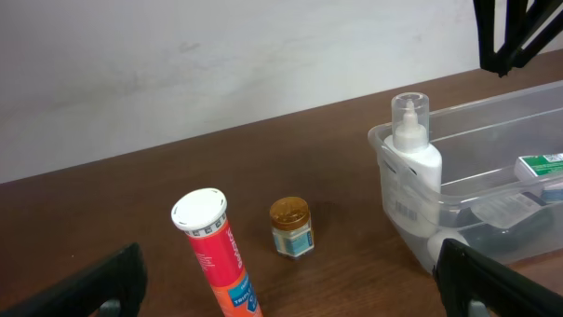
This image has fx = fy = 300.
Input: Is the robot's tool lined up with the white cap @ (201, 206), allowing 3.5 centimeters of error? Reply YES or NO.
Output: NO
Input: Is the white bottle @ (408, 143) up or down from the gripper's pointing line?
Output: down
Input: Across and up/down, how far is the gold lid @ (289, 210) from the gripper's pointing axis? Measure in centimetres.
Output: left by 0.4 / down by 11.1
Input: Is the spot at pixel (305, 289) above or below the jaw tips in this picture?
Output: below
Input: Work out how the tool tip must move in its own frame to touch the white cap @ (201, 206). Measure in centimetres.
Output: left by 5.5 / down by 3.9 / forward by 7.7
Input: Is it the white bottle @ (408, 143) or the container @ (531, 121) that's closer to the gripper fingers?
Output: white bottle
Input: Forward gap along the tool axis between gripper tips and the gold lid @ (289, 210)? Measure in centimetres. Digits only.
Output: 16.9
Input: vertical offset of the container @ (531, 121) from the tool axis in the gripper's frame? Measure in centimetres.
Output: down by 5.3
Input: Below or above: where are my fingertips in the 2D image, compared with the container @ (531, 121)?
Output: below
